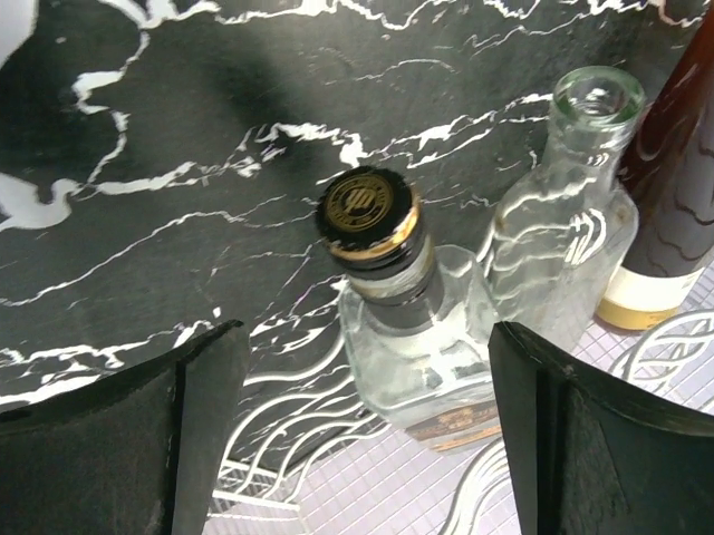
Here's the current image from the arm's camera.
The dark wine bottle is how far from the camera? (in millimetres) Use a full sentence.

The estimated depth of the dark wine bottle from the camera is 240 millimetres.

Where does the dark wine bottle sit, left or right, with respect to the gripper? Use a full sentence.

In the photo, the dark wine bottle is found to the right of the gripper.

